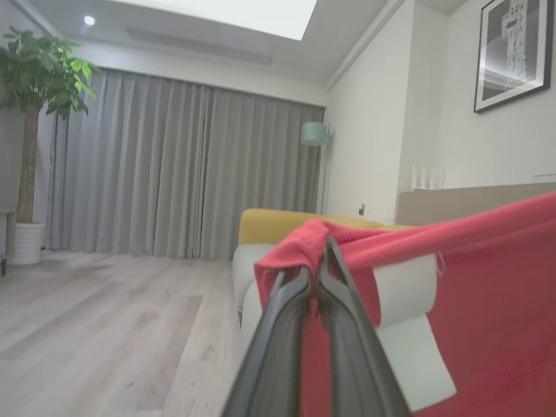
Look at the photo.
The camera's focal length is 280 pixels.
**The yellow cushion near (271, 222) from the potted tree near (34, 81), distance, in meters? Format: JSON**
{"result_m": 2.22}

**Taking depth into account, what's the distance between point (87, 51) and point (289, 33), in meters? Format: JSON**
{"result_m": 2.24}

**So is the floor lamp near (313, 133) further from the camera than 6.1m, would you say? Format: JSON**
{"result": false}

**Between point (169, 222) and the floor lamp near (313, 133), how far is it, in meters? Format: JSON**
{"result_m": 1.92}

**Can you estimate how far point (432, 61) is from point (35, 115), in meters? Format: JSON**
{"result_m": 3.21}

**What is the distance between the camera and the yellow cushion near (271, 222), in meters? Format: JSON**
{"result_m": 2.76}

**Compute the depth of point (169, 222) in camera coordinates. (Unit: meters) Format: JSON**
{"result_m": 3.42}

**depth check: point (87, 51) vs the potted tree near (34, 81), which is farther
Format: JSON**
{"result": "point (87, 51)"}

